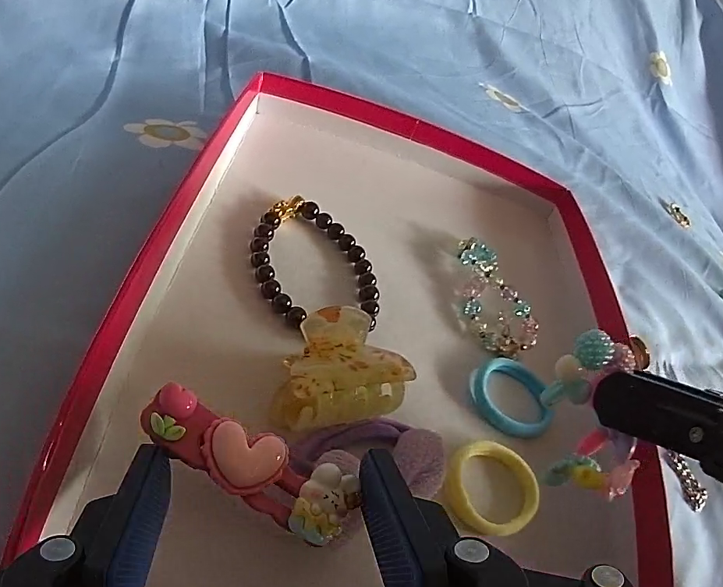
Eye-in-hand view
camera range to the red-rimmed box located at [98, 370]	115 mm
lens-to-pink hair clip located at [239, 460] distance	106 mm
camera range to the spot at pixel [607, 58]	498 mm
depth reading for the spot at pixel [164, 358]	148 mm
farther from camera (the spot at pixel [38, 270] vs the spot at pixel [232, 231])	the spot at pixel [232, 231]
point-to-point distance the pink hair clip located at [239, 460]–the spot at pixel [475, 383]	111 mm
